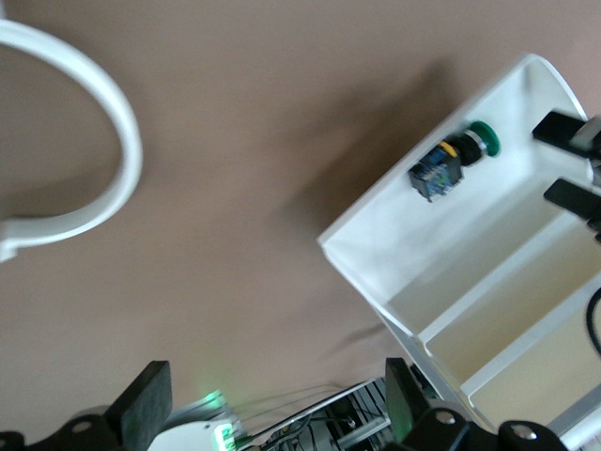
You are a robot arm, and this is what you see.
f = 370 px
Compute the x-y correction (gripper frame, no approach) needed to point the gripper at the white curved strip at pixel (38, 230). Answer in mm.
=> 208 mm to the left, then 50 mm up
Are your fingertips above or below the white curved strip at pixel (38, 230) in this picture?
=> Below
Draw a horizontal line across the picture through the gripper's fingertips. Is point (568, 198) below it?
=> No
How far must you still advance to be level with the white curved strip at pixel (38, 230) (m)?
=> Approximately 0.138 m
